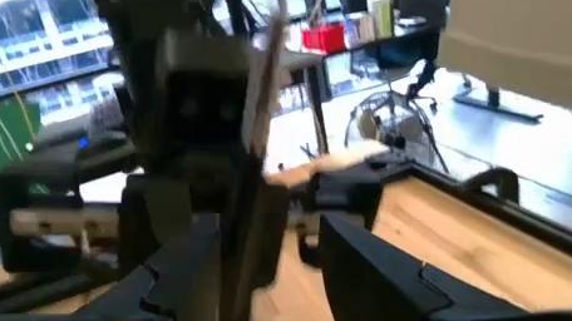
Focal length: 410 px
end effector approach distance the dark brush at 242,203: 0.06 m
